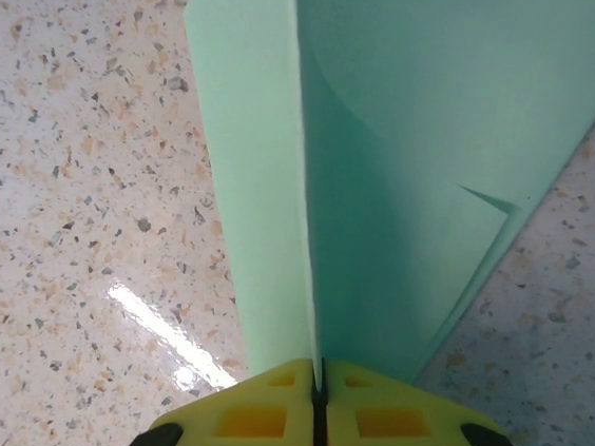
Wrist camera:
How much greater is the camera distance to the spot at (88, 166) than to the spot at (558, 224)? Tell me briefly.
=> By about 29 millimetres.
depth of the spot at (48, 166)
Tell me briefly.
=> Estimated at 115 millimetres.
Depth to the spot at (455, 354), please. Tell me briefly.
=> About 88 millimetres.
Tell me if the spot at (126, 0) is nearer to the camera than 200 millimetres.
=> yes
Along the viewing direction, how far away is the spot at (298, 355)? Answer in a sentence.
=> The depth is 97 millimetres.
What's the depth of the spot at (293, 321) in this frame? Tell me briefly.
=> Close to 98 millimetres.
